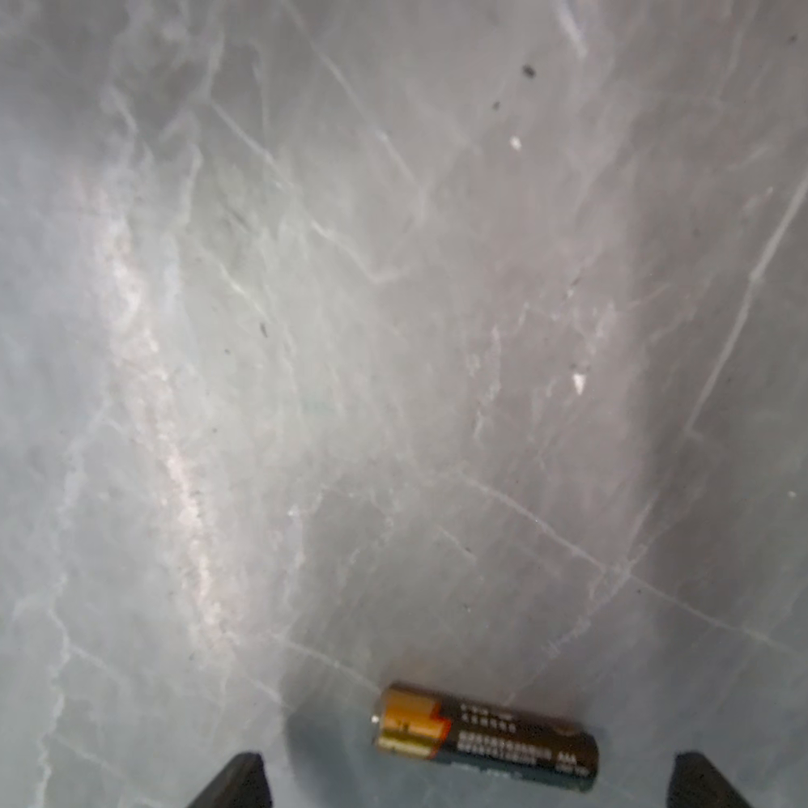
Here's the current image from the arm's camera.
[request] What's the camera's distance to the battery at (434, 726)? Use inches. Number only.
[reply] 3.9
